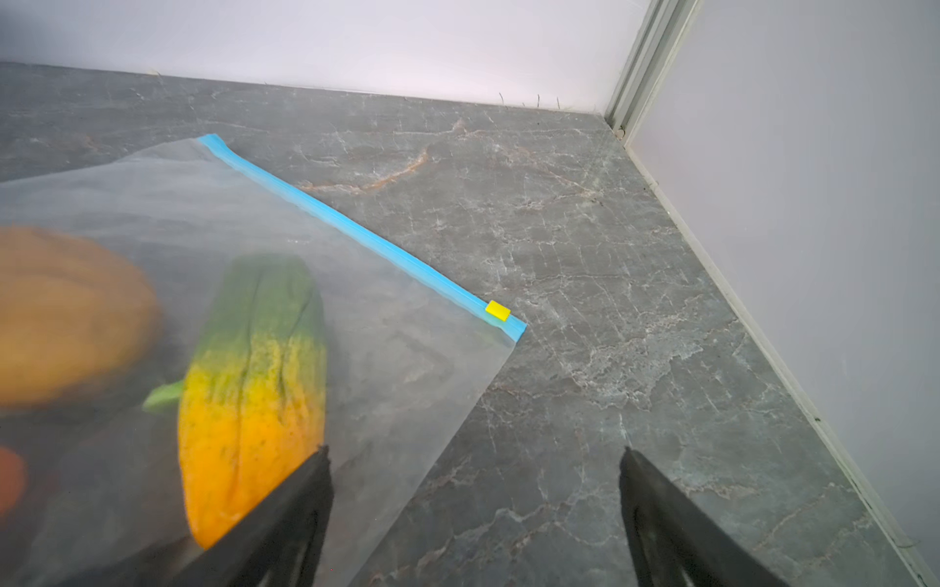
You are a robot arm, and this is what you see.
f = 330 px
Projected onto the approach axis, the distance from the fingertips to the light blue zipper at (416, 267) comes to 0.139 m.
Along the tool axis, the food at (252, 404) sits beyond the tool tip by 0.039 m.
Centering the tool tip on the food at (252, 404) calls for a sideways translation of 0.090 m to the left.
